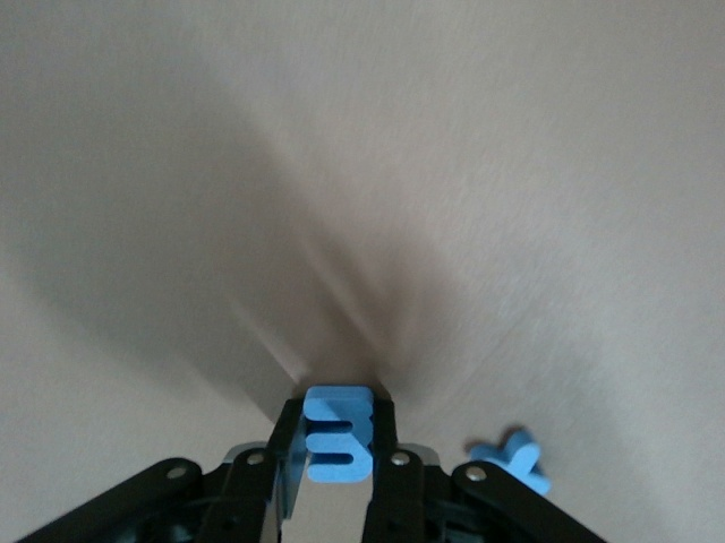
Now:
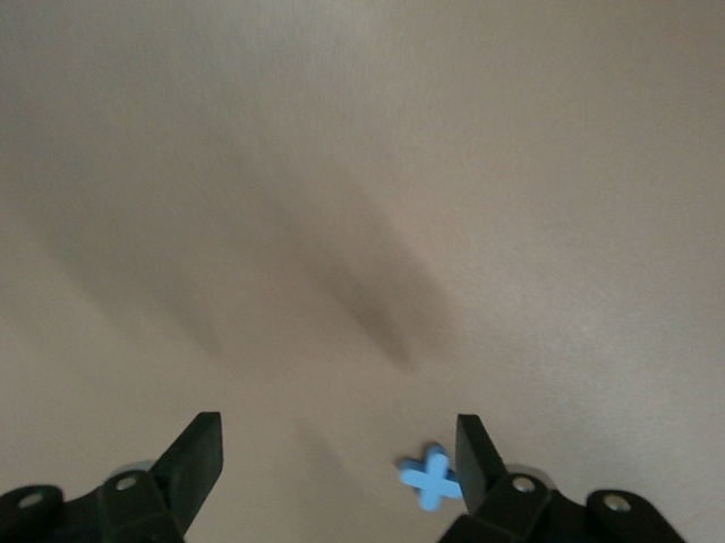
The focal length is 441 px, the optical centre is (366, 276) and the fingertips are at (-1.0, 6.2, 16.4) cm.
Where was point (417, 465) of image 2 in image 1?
[494, 453]
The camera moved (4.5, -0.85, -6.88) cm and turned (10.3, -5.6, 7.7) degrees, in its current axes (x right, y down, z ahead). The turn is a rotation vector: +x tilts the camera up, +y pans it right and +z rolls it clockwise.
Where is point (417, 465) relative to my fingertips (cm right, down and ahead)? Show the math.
In image 1: (494, 453)
Lens distortion: small
With the camera's turn undone = (494, 453) rotated by (-10.3, 5.6, -7.7) degrees = (589, 537)
Disparity in x = 589 − 417 = 172 px
Pixels from centre = 589 − 366 = 223 px
Depth = (focal length × move right − pixels from centre × move ahead) ÷ disparity = (441 × 4.5 − 223 × (-6.88)) ÷ 172 = (1984.5 − (-1534.24)) ÷ 172 = 3518.74 ÷ 172 = 20.5 cm
Right of the camera = (x − centre x) × depth ÷ focal length = (417 − 366) × 20.5 ÷ 441 = 2.4 cm
Down from the camera = (y − centre y) × depth ÷ focal length = (465 − 276) × 20.5 ÷ 441 = 8.8 cm
From the fingertips = (right, down, depth) − fingertips = (2.4, 8.8, 20.5) − (-1.0, 6.2, 16.4) = (3.4, 2.6, 4.1) cm
If I closed now, would that point be between the fingertips? no
